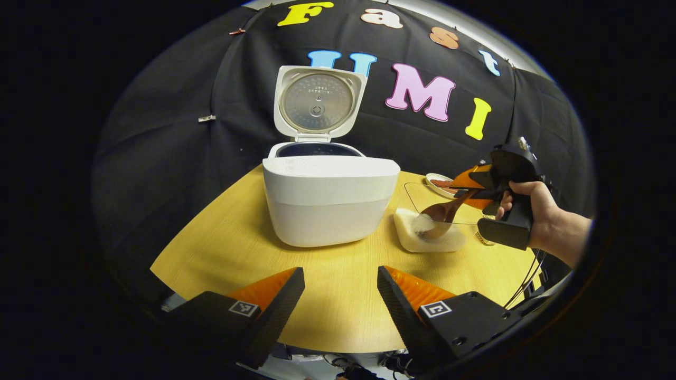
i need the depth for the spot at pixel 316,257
11.8 in
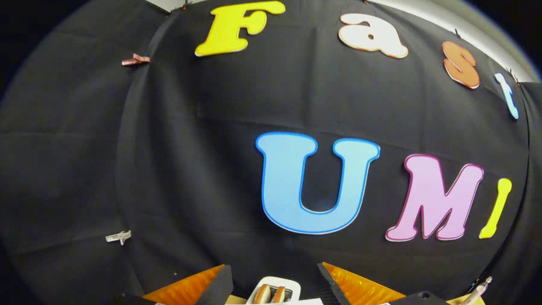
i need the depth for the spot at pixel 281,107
20.7 in
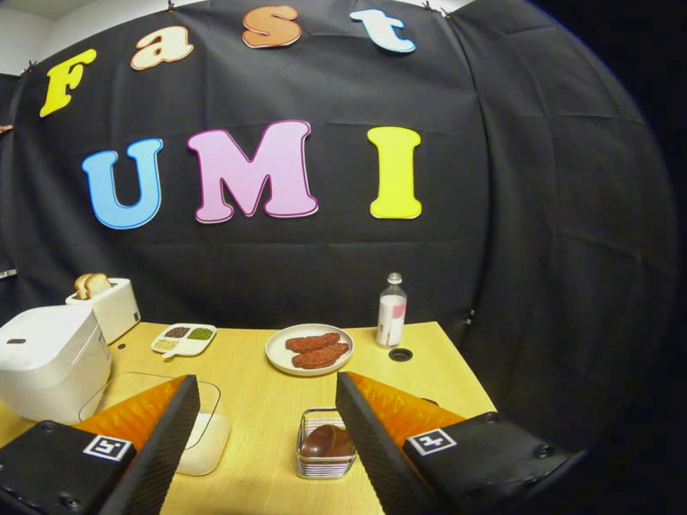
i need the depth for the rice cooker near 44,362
7.6 in
